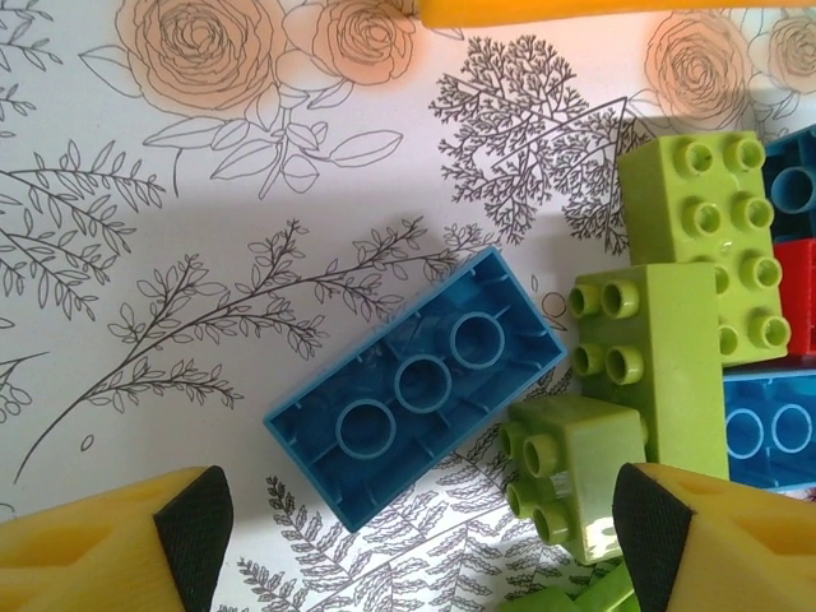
Prompt: how far forward must the claw go to be level with the upturned blue brick @ [415, 386]
(in centimeters) Reply in plain English.
Response: The fingertips would draw even with the upturned blue brick @ [415, 386] after a forward move of 2.9 cm.

